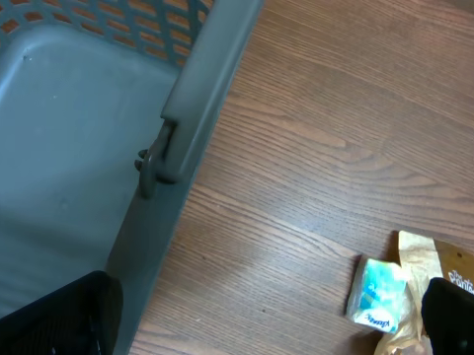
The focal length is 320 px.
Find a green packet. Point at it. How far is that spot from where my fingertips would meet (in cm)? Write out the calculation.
Where the fingertips would meet: pixel (265, 292), depth ≈ 9.5 cm
Green packet: pixel (376, 297), depth ≈ 34.9 cm
Forward = object depth - fingertip depth = 34.9 - 9.5 = 25.4 cm
Right of the fingertips ≈ 11.9 cm
Down from the fingertips ≈ 9.6 cm
Total distance = √(forward² + right² + down²) = √(25.4² + 11.9² + 9.6²) = 29.6 cm
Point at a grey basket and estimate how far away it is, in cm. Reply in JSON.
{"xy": [73, 68], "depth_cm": 37.7}
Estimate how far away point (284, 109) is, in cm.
40.2
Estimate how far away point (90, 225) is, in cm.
35.6
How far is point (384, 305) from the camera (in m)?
0.349
